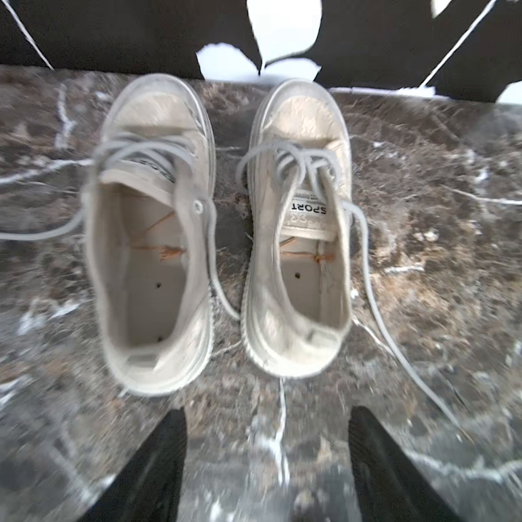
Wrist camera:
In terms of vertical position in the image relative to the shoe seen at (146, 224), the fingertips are further down.
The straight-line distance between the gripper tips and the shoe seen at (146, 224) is 19.3 cm.
